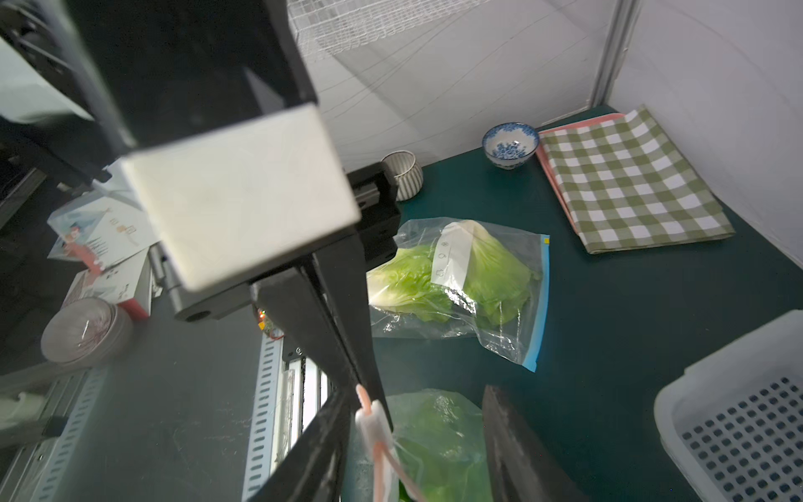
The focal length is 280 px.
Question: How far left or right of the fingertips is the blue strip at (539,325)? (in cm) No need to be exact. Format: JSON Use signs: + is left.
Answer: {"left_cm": -20}

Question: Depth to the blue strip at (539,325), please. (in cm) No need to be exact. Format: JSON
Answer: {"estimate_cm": 45}

